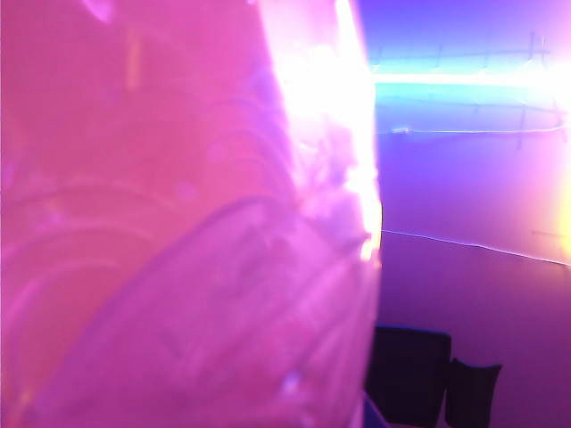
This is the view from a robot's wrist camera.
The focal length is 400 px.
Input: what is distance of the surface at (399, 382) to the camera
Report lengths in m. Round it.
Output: 1.46 m
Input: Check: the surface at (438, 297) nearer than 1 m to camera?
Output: No
